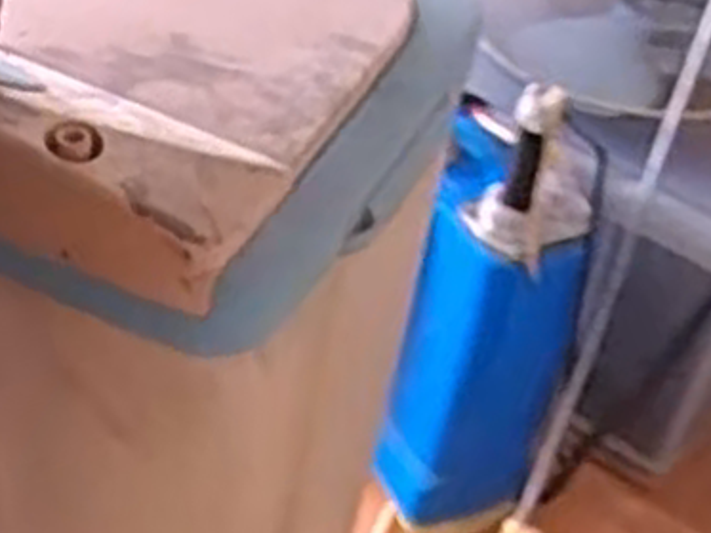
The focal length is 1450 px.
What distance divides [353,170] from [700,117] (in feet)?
2.931

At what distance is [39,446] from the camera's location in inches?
31.86

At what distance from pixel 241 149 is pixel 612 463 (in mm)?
1011

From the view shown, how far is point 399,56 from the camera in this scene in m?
0.856

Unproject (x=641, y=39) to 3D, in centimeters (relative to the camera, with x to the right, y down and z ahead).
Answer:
(30.4, -24.4, 157.1)

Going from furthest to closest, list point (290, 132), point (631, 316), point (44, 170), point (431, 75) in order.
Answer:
point (631, 316)
point (431, 75)
point (290, 132)
point (44, 170)

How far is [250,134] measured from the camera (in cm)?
75.8

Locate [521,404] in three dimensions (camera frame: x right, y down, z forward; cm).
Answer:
(16.6, 13.8, 149.3)

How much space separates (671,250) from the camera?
4.856ft

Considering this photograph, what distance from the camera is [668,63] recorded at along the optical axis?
60.29 inches

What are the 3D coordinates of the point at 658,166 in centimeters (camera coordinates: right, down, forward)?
(30.3, -10.1, 148.7)

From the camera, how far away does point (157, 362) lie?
732 millimetres

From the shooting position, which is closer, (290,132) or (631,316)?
(290,132)

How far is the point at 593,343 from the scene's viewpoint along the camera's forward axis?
1504mm

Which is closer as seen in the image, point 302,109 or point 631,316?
point 302,109

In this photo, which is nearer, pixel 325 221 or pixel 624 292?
pixel 325 221

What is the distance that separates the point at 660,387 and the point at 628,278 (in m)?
0.115

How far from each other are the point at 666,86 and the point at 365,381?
0.585 meters

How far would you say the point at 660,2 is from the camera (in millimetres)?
1565

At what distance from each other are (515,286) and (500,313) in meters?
0.039

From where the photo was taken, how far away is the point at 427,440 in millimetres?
1506

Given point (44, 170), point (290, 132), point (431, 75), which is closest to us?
point (44, 170)

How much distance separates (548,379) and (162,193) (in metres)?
0.838
